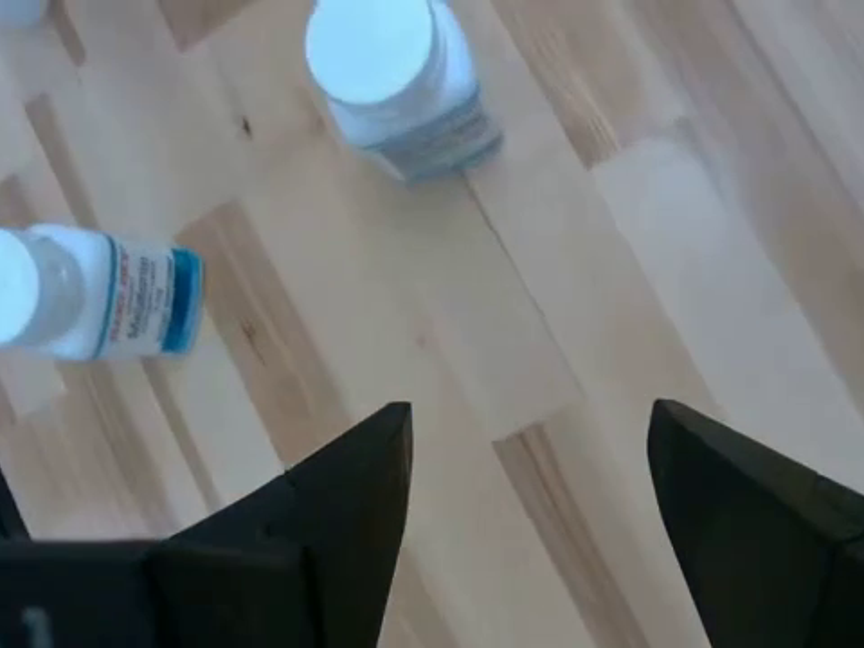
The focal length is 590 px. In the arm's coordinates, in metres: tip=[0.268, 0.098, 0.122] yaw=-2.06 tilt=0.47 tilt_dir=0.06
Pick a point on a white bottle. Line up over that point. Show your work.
White bottle: pixel (72, 294)
Going straight down, the gripper lands at: (591, 387)
Gap right in the image ≈ -0.171 m
Gap up in the image ≈ 0.034 m
Image right, in the arm's axes = (cos(yaw), sin(yaw)) = (cos(-2.06), sin(-2.06)) = (-0.470, -0.883)
Image up, in the arm's axes = (-sin(yaw), cos(yaw)) = (0.883, -0.470)
Move = gap right × image right + gap up × image up = -0.171 × (-0.470, -0.883) + 0.034 × (0.883, -0.470) = (0.110, 0.135) m
Goal = tip + move = (0.268, 0.098) + (0.110, 0.135) = (0.378, 0.233) m
Length of the move = √(0.110² + 0.135²) = 0.174 m
Already lined up (within 0.02 m)? 0.174 ≥ 0.02, so no
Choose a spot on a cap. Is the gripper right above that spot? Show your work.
Cap: pixel (369, 42)
Going straight down, the gripper lands at: (591, 387)
Gap right in the image ≈ -0.056 m
Gap up in the image ≈ 0.103 m
Image right, in the arm's axes = (cos(yaw), sin(yaw)) = (cos(-2.06), sin(-2.06)) = (-0.470, -0.883)
Image up, in the arm's axes = (-sin(yaw), cos(yaw)) = (0.883, -0.470)
Move = gap right × image right + gap up × image up = -0.056 × (-0.470, -0.883) + 0.103 × (0.883, -0.470) = (0.117, 0.001) m
Goal = tip + move = (0.268, 0.098) + (0.117, 0.001) = (0.385, 0.099) m
Length of the move = √(0.117² + 0.001²) = 0.117 m
Lined up (within 0.02 m)? 0.117 ≥ 0.02, so no
